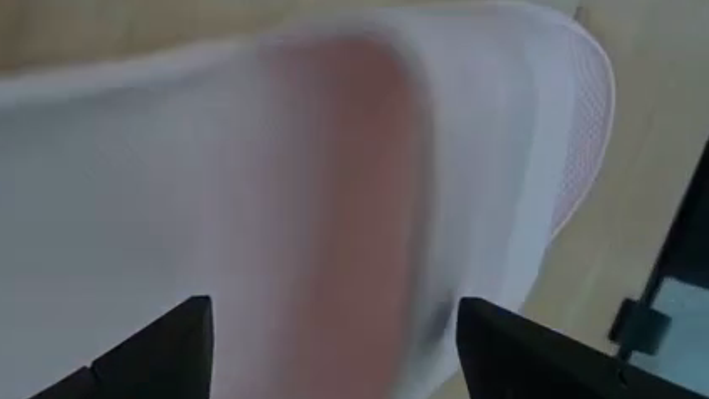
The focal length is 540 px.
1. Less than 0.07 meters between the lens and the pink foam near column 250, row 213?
No
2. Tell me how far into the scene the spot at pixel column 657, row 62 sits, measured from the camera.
The camera is 26.3 centimeters from the spot at pixel column 657, row 62.
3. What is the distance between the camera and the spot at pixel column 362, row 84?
About 12.8 centimeters.
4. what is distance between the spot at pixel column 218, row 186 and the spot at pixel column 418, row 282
Best guess: 5.4 centimeters.
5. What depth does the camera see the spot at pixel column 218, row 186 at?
About 13.4 centimeters.
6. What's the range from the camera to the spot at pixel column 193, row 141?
12.8 centimeters from the camera.
